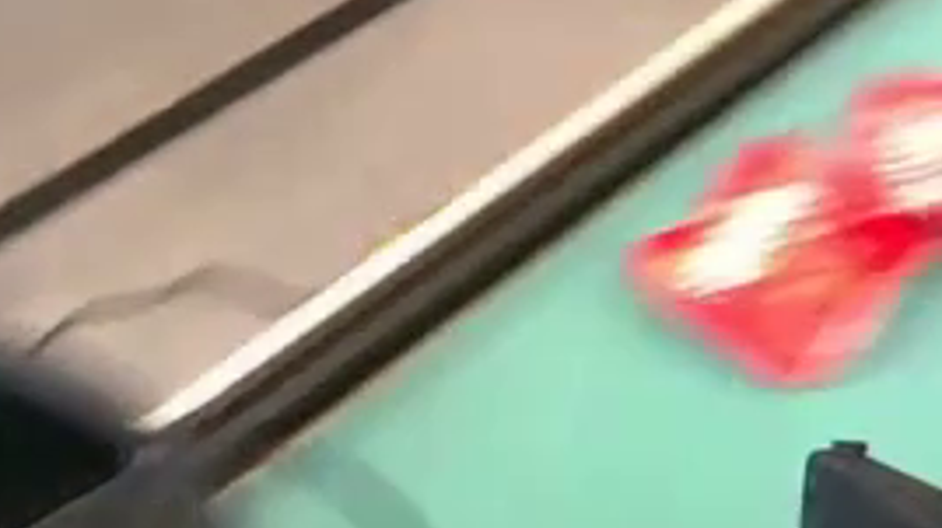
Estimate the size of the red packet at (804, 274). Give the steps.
Physical size ≈ 7.1 cm
Opposite edges: (704, 203), (877, 327)
Size in pixels = √((877 − 704)² + (327 − 203)²) = 213 px
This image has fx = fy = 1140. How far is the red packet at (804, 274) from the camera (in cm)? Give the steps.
Distance from the camera = focal length × physical size / size in pixels = 1140 × 7.1 / 213 = 38.0 cm
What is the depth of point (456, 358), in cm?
38.2
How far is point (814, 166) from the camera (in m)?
0.40
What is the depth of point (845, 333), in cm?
36.0
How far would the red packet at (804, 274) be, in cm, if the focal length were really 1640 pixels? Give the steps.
Distance from the camera = focal length × physical size / size in pixels = 1640 × 7.1 / 213 = 54.7 cm
